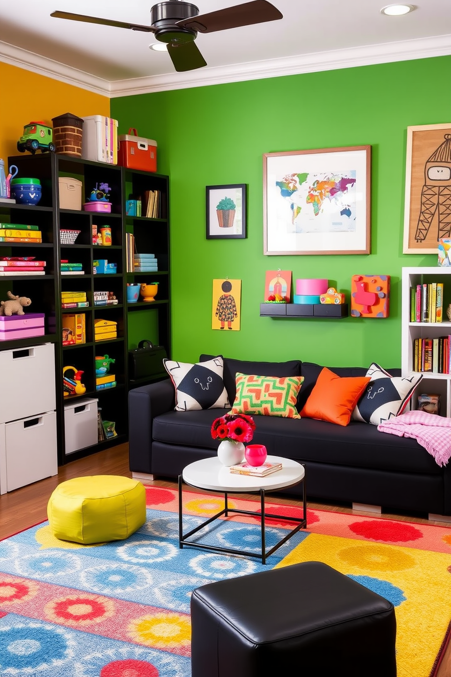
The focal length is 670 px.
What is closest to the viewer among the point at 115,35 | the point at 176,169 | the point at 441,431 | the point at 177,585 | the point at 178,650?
the point at 178,650

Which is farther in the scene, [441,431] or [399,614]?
[441,431]

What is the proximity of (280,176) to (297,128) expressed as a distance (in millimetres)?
368

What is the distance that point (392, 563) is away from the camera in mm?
3094

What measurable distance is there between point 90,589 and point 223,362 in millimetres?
2236

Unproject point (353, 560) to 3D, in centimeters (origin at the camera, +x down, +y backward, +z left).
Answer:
(103, -314, -60)

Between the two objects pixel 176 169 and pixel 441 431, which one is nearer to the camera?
pixel 441 431

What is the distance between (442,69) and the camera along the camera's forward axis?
4.49 metres

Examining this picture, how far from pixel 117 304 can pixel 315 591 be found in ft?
11.3

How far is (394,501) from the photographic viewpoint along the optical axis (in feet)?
12.2

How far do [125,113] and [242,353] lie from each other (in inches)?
88.3

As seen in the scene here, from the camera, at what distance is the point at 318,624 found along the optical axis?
1.93 meters

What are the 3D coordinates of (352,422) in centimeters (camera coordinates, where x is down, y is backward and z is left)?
(52, -416, -78)

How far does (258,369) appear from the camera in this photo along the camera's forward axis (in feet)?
15.4

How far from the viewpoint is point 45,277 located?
14.8ft

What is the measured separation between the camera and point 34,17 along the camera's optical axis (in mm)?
4039

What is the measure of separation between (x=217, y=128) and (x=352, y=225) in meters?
1.37

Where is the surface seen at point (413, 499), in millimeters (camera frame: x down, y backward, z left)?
(871, -3656, -1016)

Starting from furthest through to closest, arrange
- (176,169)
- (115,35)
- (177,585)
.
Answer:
(176,169), (115,35), (177,585)

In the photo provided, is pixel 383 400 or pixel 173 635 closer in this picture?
pixel 173 635

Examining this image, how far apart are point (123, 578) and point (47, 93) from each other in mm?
3588

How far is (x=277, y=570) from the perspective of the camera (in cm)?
231

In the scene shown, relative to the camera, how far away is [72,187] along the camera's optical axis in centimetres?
479
